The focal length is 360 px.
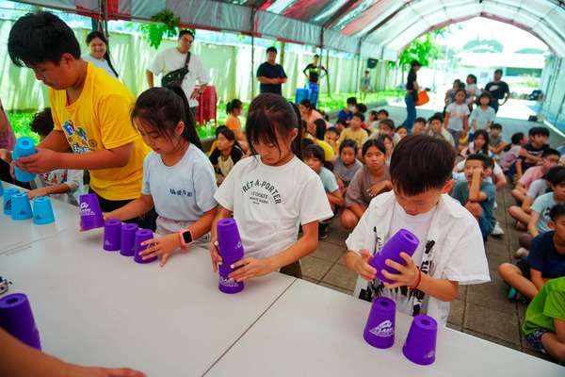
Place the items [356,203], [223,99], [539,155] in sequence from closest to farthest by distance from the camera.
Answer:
[356,203] < [539,155] < [223,99]

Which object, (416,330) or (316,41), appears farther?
(316,41)

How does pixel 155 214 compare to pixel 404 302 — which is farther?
pixel 155 214

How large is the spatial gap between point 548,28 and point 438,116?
10.2 m

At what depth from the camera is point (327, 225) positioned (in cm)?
398

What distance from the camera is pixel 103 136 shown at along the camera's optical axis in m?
1.78

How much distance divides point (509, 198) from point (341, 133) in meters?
2.84

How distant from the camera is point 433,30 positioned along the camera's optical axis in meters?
17.7

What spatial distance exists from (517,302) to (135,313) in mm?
2873

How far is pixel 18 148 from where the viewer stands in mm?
1588

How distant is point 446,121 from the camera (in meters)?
7.48

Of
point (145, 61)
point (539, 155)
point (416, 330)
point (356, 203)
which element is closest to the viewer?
point (416, 330)

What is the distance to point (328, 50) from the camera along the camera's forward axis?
10.8m

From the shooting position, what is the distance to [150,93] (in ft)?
5.22

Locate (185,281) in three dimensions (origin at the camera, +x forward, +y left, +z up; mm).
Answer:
(1371, 371, -356)

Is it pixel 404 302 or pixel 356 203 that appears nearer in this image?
pixel 404 302

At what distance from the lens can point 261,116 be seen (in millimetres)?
1372

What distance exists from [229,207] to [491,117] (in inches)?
305

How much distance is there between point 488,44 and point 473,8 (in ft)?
130

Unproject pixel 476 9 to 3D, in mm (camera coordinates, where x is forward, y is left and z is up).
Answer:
(14234, -7720, 7119)

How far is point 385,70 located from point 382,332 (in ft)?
80.5

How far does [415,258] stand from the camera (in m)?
1.40

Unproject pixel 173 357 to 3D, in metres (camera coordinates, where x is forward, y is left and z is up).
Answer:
(1.00, 0.30, -0.47)
